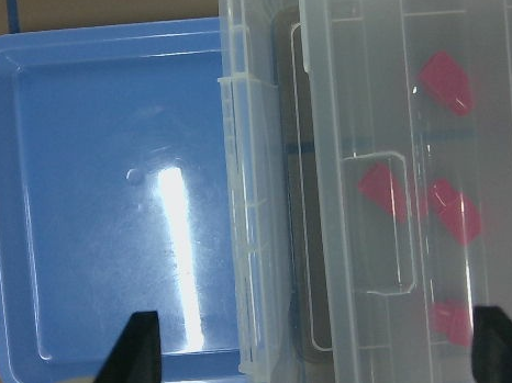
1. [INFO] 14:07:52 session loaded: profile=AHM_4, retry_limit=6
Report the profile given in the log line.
The profile is AHM_4.
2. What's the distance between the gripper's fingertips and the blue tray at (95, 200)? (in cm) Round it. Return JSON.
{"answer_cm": 37}
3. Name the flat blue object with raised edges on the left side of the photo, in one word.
Tray
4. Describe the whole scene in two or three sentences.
A shiny blue tray with raised edges lies on the left, with a bright streak of light reflected in it. To its right is a translucent plastic container, and several pinkish-red pieces can be seen through it. Dark gripper fingers show at the bottom left and bottom right corners.
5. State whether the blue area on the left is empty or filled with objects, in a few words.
It is empty.
